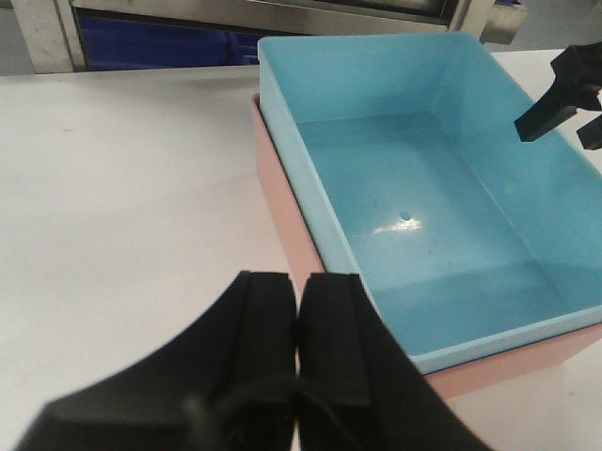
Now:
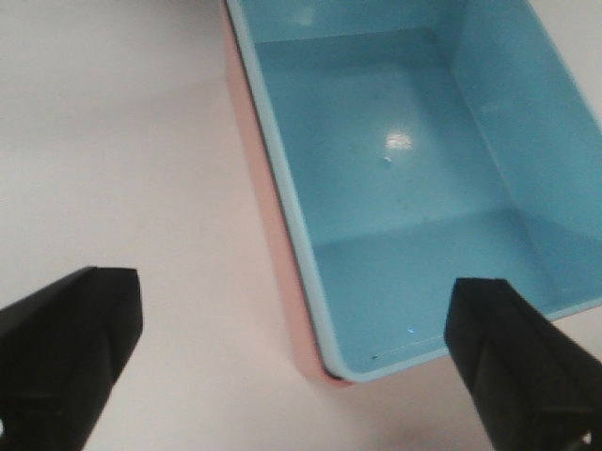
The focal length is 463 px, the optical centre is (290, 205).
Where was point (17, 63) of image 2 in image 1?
[94, 171]
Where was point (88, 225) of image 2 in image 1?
[148, 290]
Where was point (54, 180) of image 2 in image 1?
[120, 255]
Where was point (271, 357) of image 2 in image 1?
hidden
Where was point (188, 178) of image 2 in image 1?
[232, 251]
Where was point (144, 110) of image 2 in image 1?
[194, 201]
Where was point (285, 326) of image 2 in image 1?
hidden
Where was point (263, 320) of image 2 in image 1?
hidden
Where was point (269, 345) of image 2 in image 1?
hidden
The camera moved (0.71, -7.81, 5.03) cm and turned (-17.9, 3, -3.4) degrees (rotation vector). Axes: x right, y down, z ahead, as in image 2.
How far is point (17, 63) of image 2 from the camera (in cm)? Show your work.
In image 1: (94, 171)
Lens distortion: small
Corrected for the turn = (94, 171) rotated by (17.9, -3, 3.4) degrees = (54, 0)
Disparity in y = 0 − 63 = -63 px
Pixels from centre = 0 − 205 = -205 px
Depth = (focal length × move down − pixels from centre × move ahead) ÷ disparity = (463 × (-7.81) − (-205) × 5.03) ÷ (-63) = (-3616.03 − (-1031.15)) ÷ (-63) = -2584.88 ÷ (-63) = 41.0 cm
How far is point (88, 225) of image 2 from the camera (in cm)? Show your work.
In image 1: (148, 290)
Lens distortion: small
Corrected for the turn = (148, 290) rotated by (17.9, -3, 3.4) degrees = (121, 135)
Disparity in y = 135 − 225 = -90 px
Pixels from centre = 135 − 205 = -70 px
Depth = (focal length × move down − pixels from centre × move ahead) ÷ disparity = (463 × (-7.81) − (-70) × 5.03) ÷ (-90) = (-3616.03 − (-352.1)) ÷ (-90) = -3263.93 ÷ (-90) = 36.3 cm
